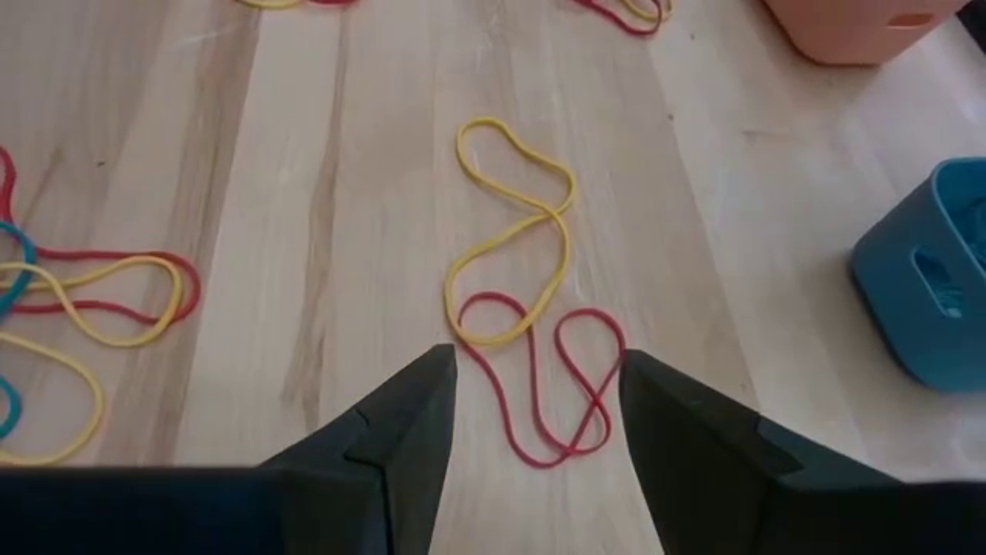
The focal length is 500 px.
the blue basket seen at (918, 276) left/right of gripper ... right
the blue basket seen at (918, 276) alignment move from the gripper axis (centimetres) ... right by 18 / down by 2
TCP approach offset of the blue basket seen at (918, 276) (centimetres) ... 11
